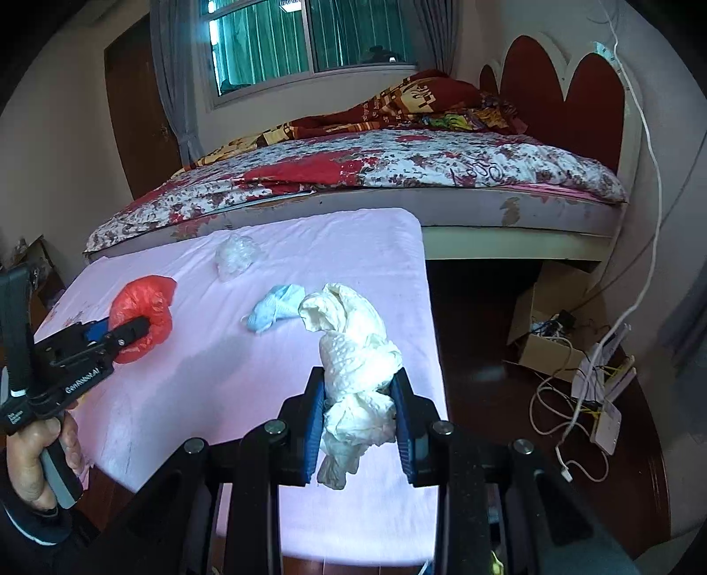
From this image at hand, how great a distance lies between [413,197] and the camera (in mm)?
560

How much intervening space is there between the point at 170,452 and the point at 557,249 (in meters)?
0.937

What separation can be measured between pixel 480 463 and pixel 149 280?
276 millimetres

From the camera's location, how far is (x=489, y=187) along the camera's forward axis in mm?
535

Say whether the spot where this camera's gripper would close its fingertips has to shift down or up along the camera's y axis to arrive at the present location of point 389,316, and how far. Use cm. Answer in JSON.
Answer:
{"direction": "up", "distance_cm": 2.4}

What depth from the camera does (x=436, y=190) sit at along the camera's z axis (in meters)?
0.545

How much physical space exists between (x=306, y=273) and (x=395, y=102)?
1.233m

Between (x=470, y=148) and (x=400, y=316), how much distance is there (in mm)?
614

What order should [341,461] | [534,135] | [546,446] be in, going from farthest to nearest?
[534,135]
[546,446]
[341,461]

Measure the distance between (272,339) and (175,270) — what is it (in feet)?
1.145

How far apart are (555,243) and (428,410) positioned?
0.784 meters

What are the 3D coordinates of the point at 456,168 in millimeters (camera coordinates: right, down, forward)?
(225, -306, 524)

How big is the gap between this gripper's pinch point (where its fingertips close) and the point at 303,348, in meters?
0.166

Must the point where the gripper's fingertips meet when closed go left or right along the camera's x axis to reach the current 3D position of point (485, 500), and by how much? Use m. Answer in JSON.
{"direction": "right", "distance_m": 0.028}

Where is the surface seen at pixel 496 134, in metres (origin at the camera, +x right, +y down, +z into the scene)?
(0.640, -0.777, 0.934)

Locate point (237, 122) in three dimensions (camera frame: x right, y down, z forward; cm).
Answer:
(-93.0, -142.6, 161.8)

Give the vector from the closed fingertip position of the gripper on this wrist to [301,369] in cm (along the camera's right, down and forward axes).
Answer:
(-5.6, 2.8, 13.5)

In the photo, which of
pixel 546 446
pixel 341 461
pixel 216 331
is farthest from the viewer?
pixel 546 446

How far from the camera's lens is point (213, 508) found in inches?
1.95

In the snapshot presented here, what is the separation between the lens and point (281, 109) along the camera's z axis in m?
1.574

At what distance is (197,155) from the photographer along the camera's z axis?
169.1cm

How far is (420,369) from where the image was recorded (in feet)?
0.804

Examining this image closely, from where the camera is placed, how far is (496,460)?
0.200ft

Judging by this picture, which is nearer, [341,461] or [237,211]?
[341,461]

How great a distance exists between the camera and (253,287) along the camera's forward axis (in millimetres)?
386

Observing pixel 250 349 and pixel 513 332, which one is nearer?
pixel 250 349

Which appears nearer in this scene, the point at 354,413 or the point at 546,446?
the point at 354,413
